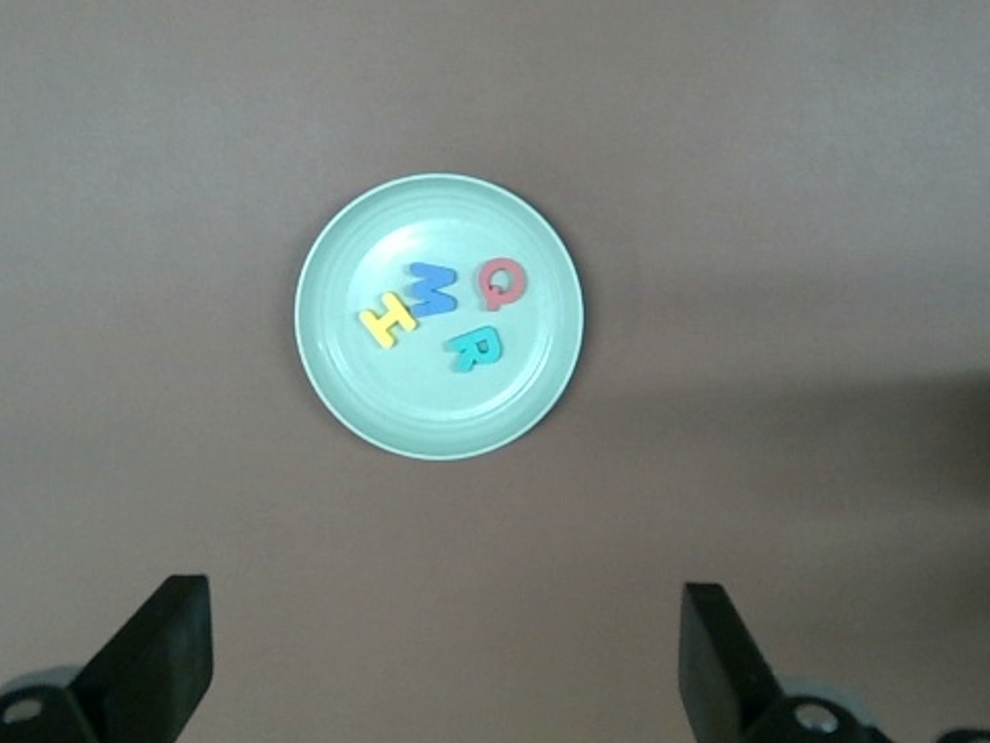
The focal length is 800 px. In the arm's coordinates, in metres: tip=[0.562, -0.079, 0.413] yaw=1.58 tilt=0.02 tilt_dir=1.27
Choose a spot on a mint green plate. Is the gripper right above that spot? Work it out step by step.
Mint green plate: at (368, 395)
Spot straight below the gripper: (472, 353)
Error right in the image ≈ -0.075 m
Error up in the image ≈ -0.029 m
Image right, in the arm's axes = (cos(yaw), sin(yaw)) = (cos(1.58), sin(1.58)) = (-0.009, 1.000)
Image up, in the arm's axes = (-sin(yaw), cos(yaw)) = (-1.000, -0.009)
Move = error right · image right + error up · image up = -0.075 · (-0.009, 1.000) + (-0.029) · (-1.000, -0.009) = (0.030, -0.075) m
Target = tip + move = (0.562, -0.079) + (0.030, -0.075) = (0.592, -0.154) m
Length of the move = √(0.030² + (-0.075)²) = 0.081 m
Lined up (within 0.02 m)? 0.081 ≥ 0.02, so no
